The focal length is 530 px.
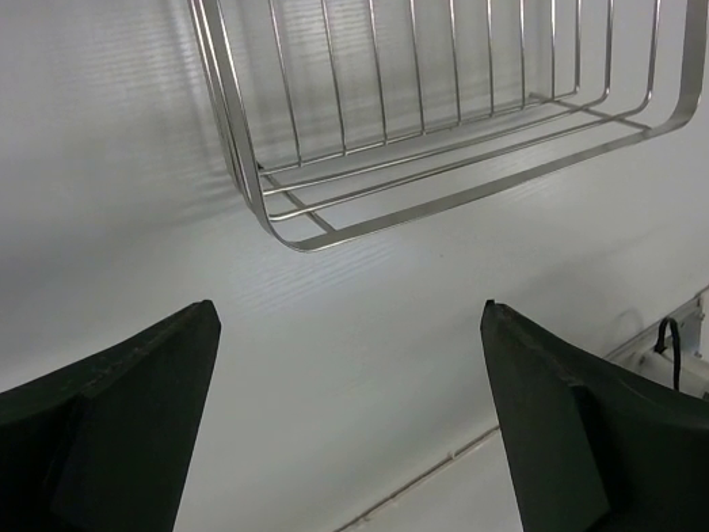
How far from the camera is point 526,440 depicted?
0.353 ft

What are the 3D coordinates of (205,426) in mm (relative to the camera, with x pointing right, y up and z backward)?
(-98, -105, -355)

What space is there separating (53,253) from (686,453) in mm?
296

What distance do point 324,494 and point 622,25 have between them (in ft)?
1.511

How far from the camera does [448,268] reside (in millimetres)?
418

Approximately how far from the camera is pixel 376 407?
42.3 cm

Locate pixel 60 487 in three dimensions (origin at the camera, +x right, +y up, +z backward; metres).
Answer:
(-0.040, -0.030, -0.075)

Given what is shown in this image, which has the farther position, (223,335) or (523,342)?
(223,335)

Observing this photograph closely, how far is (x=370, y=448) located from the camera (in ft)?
1.416

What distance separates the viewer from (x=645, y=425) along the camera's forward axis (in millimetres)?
62

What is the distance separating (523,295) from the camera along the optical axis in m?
0.473

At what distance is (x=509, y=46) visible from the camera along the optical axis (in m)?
0.384

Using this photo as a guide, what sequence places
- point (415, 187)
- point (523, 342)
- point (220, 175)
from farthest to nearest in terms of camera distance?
point (415, 187) > point (220, 175) > point (523, 342)

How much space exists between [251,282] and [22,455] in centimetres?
27.5

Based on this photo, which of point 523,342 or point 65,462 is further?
point 523,342

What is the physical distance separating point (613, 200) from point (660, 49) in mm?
143

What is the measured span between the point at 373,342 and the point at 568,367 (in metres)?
0.313

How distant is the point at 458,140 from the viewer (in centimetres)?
38.7

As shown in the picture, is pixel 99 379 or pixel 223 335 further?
pixel 223 335

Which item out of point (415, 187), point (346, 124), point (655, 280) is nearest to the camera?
point (346, 124)

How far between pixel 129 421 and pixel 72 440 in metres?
0.018

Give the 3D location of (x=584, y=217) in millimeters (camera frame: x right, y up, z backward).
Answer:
(214, 45, -484)

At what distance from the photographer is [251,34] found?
0.294 metres
